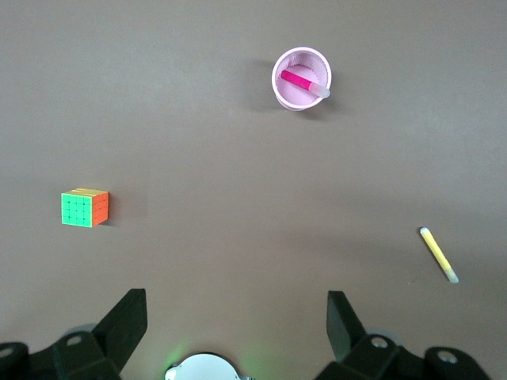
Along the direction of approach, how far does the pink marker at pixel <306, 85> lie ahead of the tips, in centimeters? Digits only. 34.0
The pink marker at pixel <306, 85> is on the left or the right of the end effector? right
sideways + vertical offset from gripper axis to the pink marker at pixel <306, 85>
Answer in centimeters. right by 9.1, up by 20.5
